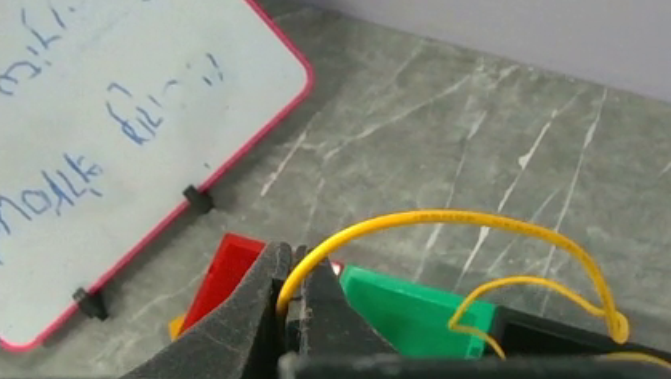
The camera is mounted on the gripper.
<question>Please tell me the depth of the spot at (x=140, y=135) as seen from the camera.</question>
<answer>around 672 millimetres</answer>
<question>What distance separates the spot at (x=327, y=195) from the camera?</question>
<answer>around 670 millimetres</answer>
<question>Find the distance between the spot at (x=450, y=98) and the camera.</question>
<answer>around 665 millimetres</answer>
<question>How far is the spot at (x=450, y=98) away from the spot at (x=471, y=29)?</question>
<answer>around 68 millimetres</answer>
